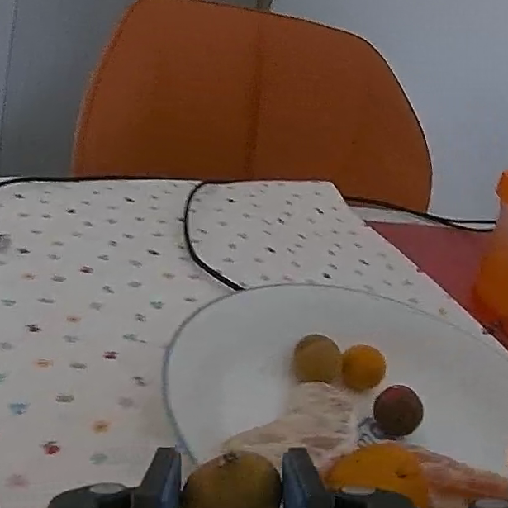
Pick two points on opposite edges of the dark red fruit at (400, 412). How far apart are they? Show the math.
True size ≈ 2.6 cm
Opposite edges: (372, 412), (423, 412)
Apparent size = 423 - 372 = 51 px
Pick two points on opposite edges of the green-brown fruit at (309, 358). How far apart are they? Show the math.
True size ≈ 2.6 cm
Opposite edges: (291, 357), (341, 362)
Apparent size = √((341 - 291)² + (362 - 357)²) = 50 px
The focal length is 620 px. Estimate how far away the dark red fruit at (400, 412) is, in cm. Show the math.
Depth = focal length · true size / apparent size = 620 · 2.6 / 51 = 31.6 cm
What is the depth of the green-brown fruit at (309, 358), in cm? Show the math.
Depth = focal length · true size / apparent size = 620 · 2.6 / 50 = 32.2 cm
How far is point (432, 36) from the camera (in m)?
1.118
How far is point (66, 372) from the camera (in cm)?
29.4
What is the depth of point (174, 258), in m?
0.417
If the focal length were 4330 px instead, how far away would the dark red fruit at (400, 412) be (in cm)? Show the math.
Depth = focal length · true size / apparent size = 4330 · 2.6 / 51 = 220.7 cm
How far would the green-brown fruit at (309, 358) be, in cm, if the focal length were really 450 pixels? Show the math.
Depth = focal length · true size / apparent size = 450 · 2.6 / 50 = 23.4 cm
